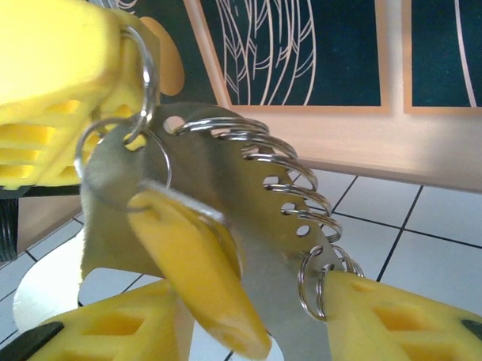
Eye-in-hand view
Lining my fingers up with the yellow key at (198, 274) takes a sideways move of 14 mm left.
